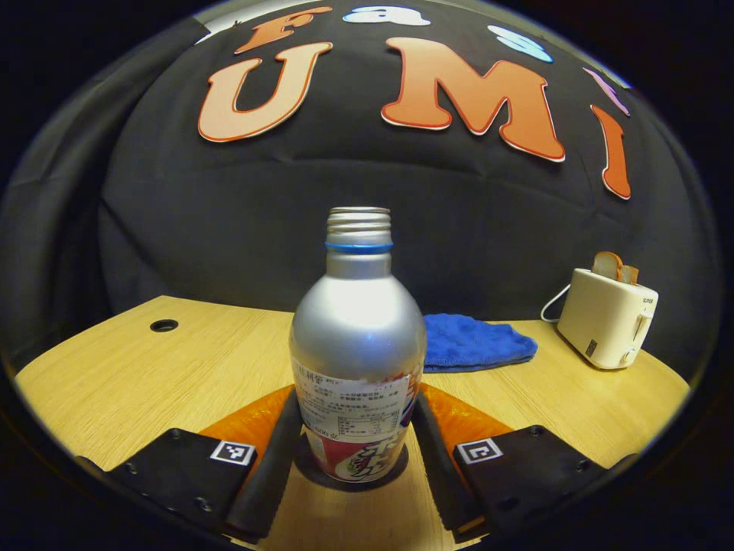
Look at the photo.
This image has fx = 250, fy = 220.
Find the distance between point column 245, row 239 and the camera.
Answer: about 14.1 in
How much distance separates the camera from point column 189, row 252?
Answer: about 14.1 in
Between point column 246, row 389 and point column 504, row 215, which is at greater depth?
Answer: point column 504, row 215
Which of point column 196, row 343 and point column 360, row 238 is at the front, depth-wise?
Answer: point column 360, row 238
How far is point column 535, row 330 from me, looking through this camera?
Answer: about 15.5 in
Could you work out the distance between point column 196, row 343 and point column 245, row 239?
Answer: about 8.0 in
